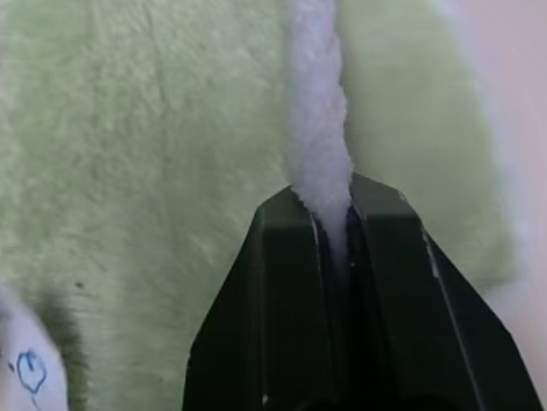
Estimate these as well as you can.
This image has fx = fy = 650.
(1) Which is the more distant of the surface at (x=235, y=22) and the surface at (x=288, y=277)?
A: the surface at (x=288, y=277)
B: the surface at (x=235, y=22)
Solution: B
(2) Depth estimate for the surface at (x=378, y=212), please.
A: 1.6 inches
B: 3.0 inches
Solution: B
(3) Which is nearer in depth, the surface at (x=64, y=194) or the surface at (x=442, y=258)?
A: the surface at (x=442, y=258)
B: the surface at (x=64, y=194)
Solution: A
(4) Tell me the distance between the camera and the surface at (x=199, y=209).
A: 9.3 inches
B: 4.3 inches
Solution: B
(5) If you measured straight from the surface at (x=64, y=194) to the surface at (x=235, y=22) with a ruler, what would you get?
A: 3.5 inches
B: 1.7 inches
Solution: B
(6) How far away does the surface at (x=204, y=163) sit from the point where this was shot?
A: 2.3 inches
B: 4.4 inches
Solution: B
